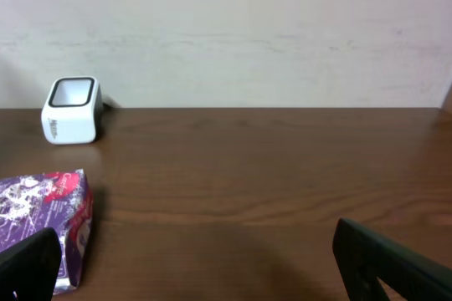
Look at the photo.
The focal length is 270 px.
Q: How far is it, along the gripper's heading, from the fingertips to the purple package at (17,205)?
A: 14.9 cm along the approach axis.
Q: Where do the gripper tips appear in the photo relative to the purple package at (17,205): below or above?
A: In the photo, the gripper tips are below the purple package at (17,205).
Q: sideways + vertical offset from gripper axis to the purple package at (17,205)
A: Go 17.4 cm left and 9.1 cm down.
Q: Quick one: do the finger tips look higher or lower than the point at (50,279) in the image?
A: The finger tips are higher in the image.
